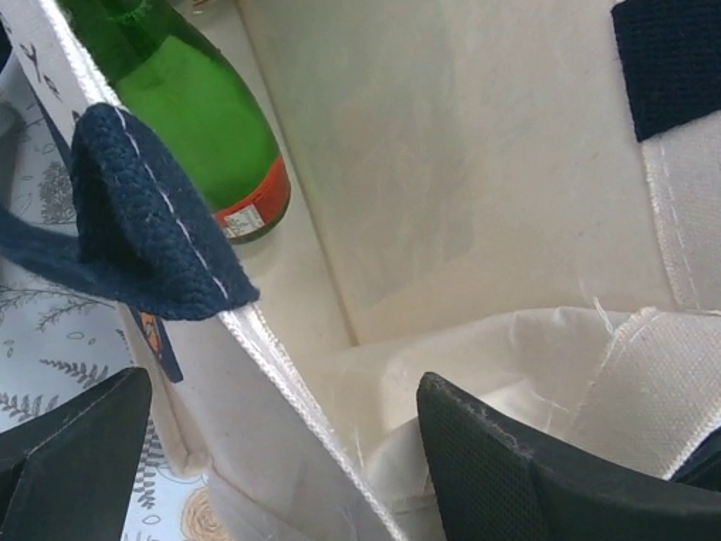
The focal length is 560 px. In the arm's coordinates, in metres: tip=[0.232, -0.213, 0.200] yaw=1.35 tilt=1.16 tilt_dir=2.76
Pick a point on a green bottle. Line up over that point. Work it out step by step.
Green bottle: pixel (243, 190)
Spot straight below the gripper: (172, 424)
Error right in the picture ≈ 0.018 m
Error up in the picture ≈ 0.113 m
Picture right, in the arm's axes = (cos(yaw), sin(yaw)) = (cos(1.35), sin(1.35)) = (0.219, 0.976)
Picture up, in the arm's axes = (-sin(yaw), cos(yaw)) = (-0.976, 0.219)
Move = error right × picture right + error up × picture up = 0.018 × (0.219, 0.976) + 0.113 × (-0.976, 0.219) = (-0.106, 0.042) m
Goal = tip + move = (0.232, -0.213) + (-0.106, 0.042) = (0.126, -0.171) m
Length of the move = √((-0.106)² + 0.042²) = 0.114 m
Already lined up (within 0.02 m)? 0.114 ≥ 0.02, so no
